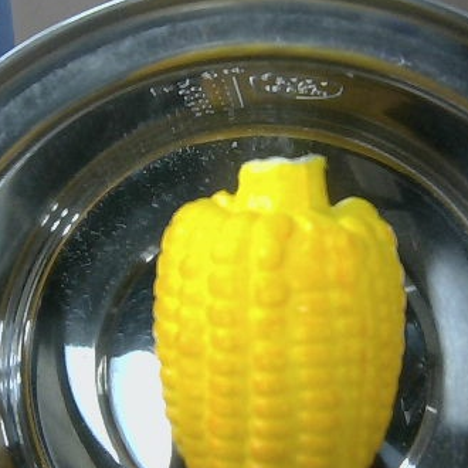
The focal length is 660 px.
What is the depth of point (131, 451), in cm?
26.4
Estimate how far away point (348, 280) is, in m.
0.13
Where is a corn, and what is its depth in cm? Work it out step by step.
Location: (281, 301)
Opposite edges: (162, 363), (400, 363)
Size in the image = 400 − 162 = 238 px
Physical size ≈ 5.1 cm
Distance from the camera = focal length × physical size / size in the image = 660 × 5.1 / 238 = 14.1 cm
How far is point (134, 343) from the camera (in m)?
0.26
